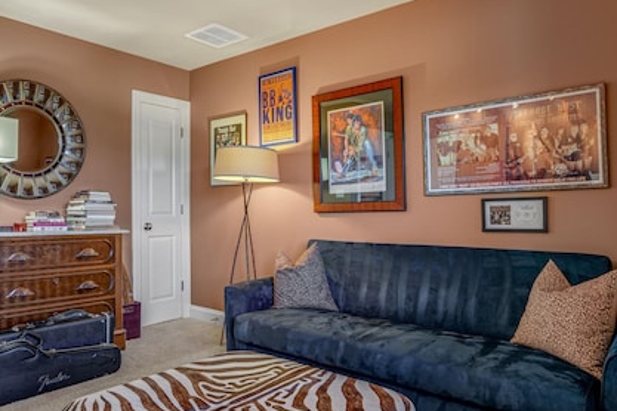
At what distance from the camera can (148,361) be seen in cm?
328

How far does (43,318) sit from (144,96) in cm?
226

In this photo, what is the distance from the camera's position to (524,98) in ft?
9.37

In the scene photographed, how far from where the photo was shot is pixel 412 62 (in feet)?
10.9

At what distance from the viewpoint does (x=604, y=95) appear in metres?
2.63

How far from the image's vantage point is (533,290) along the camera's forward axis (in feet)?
8.07

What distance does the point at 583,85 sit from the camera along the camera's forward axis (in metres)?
2.69

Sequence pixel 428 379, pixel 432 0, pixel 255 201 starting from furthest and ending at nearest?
pixel 255 201
pixel 432 0
pixel 428 379

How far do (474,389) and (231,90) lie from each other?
133 inches

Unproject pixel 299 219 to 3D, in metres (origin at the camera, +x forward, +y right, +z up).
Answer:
(3.93, -0.09, -0.12)

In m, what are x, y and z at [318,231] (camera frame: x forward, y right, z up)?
(3.80, 0.07, -0.21)

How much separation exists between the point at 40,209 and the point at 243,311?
190 centimetres

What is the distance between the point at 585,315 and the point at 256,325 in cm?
177

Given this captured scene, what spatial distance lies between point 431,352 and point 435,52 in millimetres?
2012

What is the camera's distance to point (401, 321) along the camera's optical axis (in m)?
2.95

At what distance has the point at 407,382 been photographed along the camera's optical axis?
2.27 metres

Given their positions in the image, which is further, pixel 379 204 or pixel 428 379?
pixel 379 204

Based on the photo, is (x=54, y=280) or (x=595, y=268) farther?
(x=54, y=280)

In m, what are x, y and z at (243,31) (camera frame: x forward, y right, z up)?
(3.81, -0.55, 1.44)

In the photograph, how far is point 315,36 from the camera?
12.6 feet

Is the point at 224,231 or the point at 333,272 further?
the point at 224,231

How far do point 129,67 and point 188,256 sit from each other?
1.95m

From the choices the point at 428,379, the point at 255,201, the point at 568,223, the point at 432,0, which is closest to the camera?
the point at 428,379
